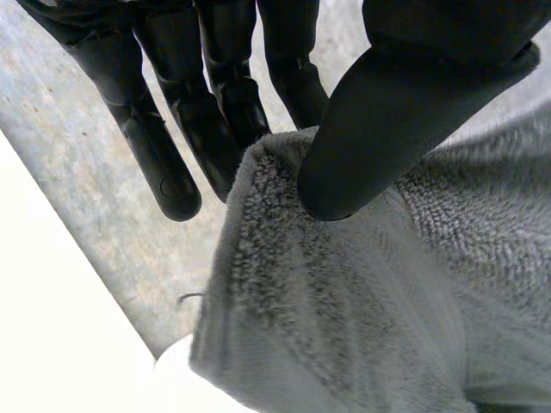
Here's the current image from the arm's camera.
<question>How far into the scene is the spot at pixel x=128, y=342, counting from the camera?</question>
<answer>66.1 cm, roughly.</answer>
<question>How far into the scene is the spot at pixel x=143, y=306, counting from the camera?</question>
<answer>71.8 cm, roughly.</answer>
<question>How far into the scene is the spot at pixel x=88, y=342, counting from the camera?</question>
<answer>54.2 cm, roughly.</answer>
<question>How far into the scene is the spot at pixel x=254, y=71, counting from the camera?</question>
<answer>67.8 cm, roughly.</answer>
